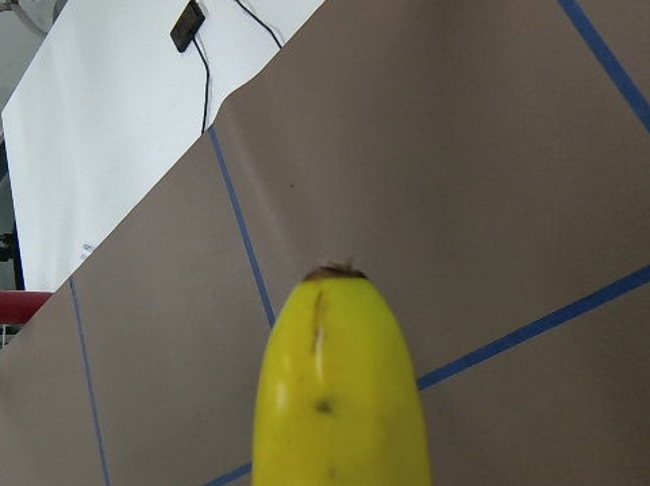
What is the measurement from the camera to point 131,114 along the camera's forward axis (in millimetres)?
1138

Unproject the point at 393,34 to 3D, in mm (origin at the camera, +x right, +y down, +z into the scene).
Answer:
(65, -198, 599)

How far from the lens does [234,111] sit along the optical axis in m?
0.751

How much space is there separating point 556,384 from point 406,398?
0.361 meters

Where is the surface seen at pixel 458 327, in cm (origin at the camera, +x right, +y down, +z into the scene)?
(11.1, 7.1, 52.5)

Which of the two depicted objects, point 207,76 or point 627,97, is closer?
point 627,97

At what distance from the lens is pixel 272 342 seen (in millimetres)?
158

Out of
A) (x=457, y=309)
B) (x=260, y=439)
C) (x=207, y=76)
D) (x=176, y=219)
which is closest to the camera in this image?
(x=260, y=439)

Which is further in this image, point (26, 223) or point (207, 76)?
point (26, 223)

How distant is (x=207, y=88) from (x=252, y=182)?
1.105ft

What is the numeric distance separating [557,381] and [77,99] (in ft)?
3.786

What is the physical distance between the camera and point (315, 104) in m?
0.660

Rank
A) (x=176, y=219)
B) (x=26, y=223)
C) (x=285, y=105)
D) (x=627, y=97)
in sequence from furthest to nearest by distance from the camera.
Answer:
(x=26, y=223)
(x=176, y=219)
(x=285, y=105)
(x=627, y=97)

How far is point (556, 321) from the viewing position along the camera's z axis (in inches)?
18.59

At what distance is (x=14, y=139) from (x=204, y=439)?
1.114 metres

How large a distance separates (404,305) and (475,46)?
231mm

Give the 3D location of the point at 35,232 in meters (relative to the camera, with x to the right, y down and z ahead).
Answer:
(-0.650, -0.023, 1.373)

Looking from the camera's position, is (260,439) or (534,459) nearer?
(260,439)

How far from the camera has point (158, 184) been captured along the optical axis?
848 mm

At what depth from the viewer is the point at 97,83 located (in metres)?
1.242

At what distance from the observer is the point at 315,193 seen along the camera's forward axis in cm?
64.8

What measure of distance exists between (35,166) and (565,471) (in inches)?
51.69

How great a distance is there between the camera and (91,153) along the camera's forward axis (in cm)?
122.9
